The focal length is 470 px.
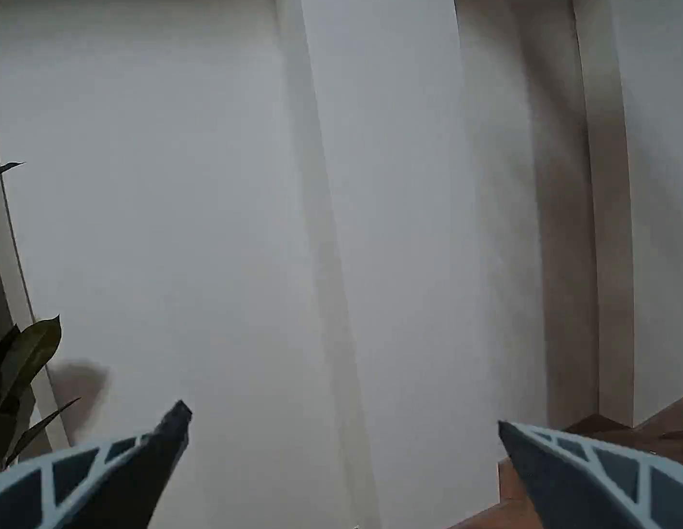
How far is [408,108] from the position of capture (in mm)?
1350

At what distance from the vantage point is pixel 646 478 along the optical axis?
0.242 feet

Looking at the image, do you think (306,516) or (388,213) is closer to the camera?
(388,213)

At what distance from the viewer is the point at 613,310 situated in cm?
195.6

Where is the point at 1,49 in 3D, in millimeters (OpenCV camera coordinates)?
(-861, -553, 1090)

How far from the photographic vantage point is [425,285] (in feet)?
4.635

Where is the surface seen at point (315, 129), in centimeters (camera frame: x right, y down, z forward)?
(-7.2, -36.6, 127.9)

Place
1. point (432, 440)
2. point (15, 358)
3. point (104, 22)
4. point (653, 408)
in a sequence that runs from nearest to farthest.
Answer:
1. point (15, 358)
2. point (104, 22)
3. point (432, 440)
4. point (653, 408)

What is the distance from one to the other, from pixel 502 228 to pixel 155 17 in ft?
4.444

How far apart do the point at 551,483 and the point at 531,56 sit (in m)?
2.037

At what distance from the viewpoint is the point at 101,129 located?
1210mm

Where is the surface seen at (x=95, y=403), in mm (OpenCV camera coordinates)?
(-685, 378, 1243)

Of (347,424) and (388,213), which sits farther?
(347,424)

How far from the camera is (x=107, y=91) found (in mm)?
1208

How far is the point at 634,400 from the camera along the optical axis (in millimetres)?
1924

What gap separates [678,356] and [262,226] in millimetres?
2045

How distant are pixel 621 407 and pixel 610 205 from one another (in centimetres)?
91.7

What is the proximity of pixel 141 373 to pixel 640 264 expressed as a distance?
1.931 metres

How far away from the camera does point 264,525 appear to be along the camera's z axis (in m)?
1.465

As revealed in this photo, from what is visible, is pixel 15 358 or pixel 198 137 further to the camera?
pixel 198 137

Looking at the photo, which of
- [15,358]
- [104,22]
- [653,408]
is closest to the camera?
[15,358]

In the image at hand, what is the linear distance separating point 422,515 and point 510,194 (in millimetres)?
1216

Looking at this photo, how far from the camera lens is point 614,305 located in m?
1.945
